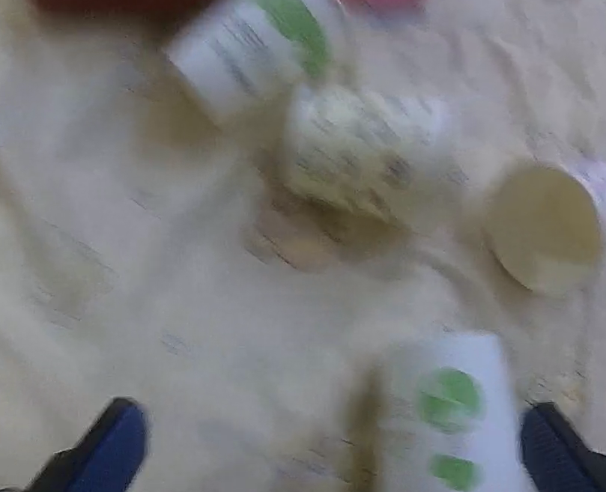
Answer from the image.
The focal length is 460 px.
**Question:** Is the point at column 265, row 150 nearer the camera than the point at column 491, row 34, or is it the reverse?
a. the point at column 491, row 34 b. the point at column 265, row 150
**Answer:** b

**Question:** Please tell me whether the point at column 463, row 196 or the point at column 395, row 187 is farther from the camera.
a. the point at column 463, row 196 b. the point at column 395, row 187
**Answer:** a

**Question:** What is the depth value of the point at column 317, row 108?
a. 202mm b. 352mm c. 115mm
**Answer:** a

